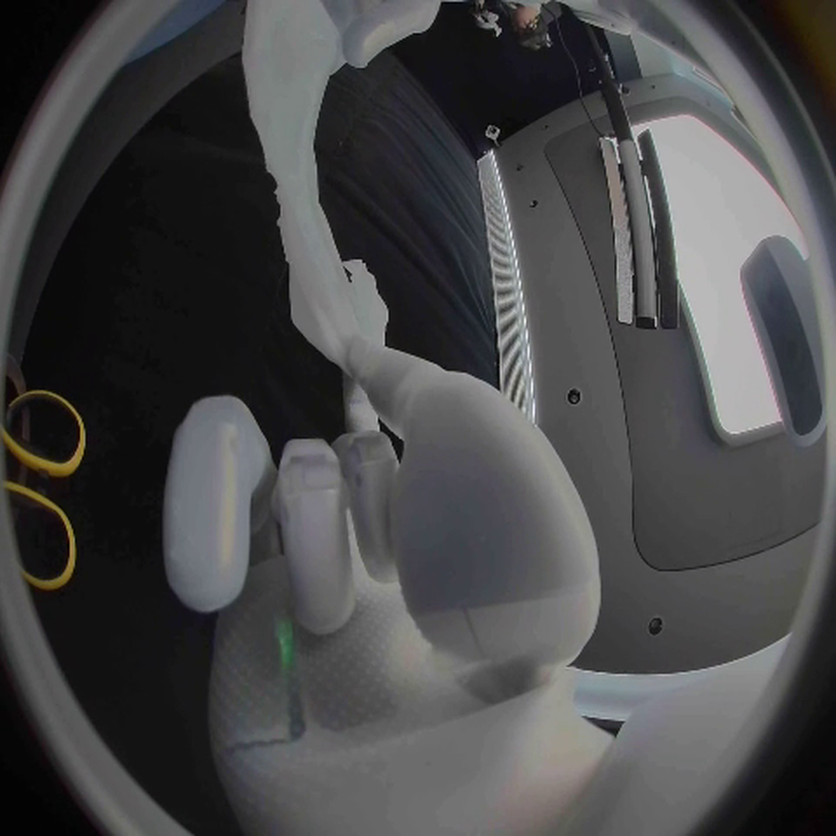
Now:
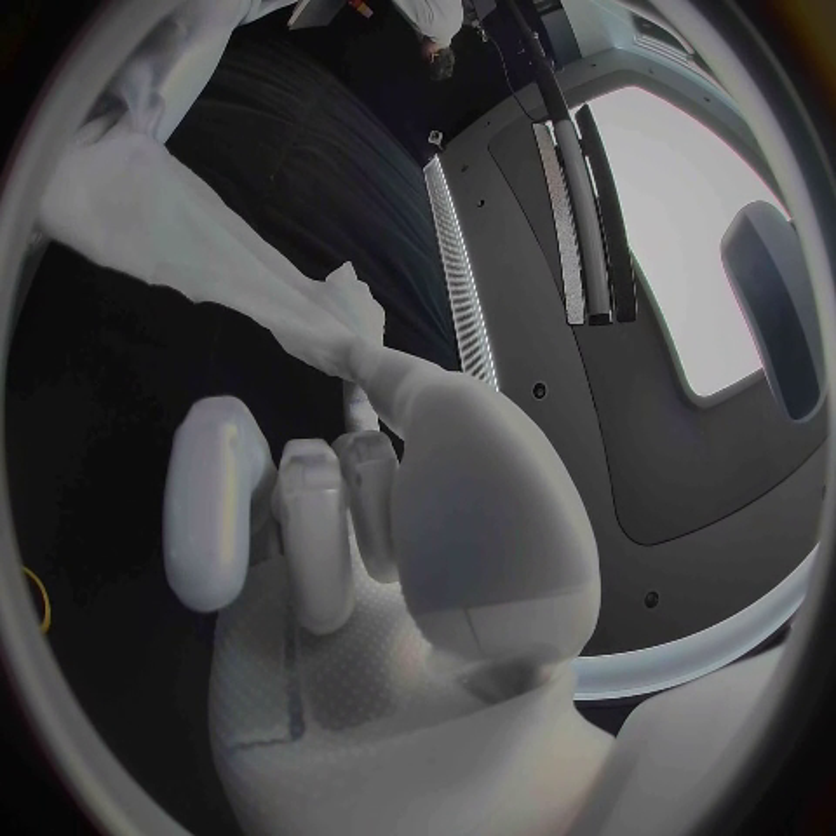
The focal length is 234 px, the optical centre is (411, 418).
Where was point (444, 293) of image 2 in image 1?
[489, 287]
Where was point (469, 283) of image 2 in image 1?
[515, 279]
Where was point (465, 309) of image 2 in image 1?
[509, 305]
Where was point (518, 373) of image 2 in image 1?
[554, 377]
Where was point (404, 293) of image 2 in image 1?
[454, 277]
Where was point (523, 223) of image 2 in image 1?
[573, 231]
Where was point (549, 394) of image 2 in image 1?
[583, 401]
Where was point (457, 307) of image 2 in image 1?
[500, 302]
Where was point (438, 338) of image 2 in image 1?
[481, 330]
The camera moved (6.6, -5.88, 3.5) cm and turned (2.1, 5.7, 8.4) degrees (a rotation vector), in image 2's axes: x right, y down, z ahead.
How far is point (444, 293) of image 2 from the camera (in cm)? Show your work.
In image 1: (489, 287)
Lens distortion: too large to triangulate
Depth ≈ 172.4 cm
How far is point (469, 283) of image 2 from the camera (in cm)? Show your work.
In image 1: (515, 279)
Lens distortion: too large to triangulate
Depth ≈ 164.2 cm
